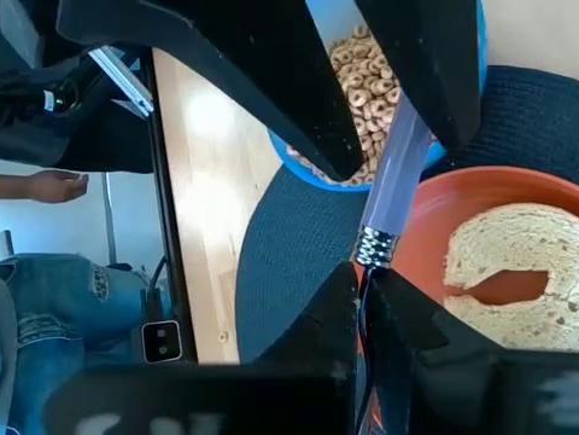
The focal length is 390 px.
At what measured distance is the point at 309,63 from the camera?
0.101m

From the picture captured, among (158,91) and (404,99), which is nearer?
(404,99)

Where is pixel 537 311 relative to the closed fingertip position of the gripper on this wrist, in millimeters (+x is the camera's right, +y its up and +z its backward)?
(127, -36, -109)

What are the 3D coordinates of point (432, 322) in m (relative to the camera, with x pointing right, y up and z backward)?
(0.025, -0.019, -0.068)

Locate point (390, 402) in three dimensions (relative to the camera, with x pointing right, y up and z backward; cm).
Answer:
(1.9, -3.5, -7.2)

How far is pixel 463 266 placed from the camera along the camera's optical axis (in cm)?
25.0

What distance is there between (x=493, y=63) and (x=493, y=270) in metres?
0.151

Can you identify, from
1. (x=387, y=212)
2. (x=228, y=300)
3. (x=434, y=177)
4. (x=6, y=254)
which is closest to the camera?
(x=387, y=212)

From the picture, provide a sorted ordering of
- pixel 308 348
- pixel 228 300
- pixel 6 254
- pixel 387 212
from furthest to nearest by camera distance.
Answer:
pixel 6 254, pixel 228 300, pixel 387 212, pixel 308 348

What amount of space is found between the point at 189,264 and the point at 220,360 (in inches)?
4.72

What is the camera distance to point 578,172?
0.231 meters

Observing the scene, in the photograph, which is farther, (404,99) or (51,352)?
(51,352)

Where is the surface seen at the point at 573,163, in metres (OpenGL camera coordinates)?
(0.178, 0.034, -0.233)

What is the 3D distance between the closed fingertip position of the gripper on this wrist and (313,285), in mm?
249

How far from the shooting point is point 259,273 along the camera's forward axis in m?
0.398

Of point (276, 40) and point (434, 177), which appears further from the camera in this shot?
point (434, 177)

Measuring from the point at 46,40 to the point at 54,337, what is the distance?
585 millimetres

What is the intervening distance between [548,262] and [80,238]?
2209 millimetres

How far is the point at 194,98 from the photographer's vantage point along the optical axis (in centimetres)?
51.1

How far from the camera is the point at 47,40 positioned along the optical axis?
11.7 cm

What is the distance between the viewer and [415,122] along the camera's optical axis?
8.7 centimetres

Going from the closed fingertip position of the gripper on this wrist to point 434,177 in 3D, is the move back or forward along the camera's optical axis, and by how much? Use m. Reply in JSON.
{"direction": "forward", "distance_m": 0.149}

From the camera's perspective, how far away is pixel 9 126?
0.686 metres

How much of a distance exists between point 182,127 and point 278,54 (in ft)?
1.481

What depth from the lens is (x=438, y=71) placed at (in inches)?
2.70

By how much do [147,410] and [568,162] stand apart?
0.280 meters

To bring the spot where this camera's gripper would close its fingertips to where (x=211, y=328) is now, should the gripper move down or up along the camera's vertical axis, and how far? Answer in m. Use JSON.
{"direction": "down", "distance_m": 0.105}
